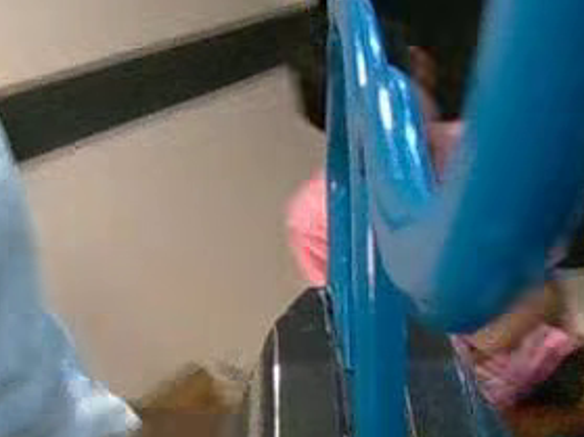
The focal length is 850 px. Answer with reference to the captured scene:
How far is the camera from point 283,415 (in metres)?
0.076

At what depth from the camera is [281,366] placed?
81mm

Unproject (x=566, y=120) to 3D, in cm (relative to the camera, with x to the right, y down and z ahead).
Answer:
(1.5, -0.6, 4.8)

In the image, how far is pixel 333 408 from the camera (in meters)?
0.077

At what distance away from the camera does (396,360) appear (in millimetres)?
73

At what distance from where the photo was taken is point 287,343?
3.31 inches

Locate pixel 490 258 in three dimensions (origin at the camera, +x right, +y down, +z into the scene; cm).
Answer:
(1.2, 0.2, 5.1)

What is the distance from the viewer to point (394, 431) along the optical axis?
0.238ft

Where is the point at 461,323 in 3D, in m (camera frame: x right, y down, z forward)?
(0.011, 0.007, 0.054)

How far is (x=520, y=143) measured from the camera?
4.9cm

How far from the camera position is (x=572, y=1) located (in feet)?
0.155

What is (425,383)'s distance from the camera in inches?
3.14
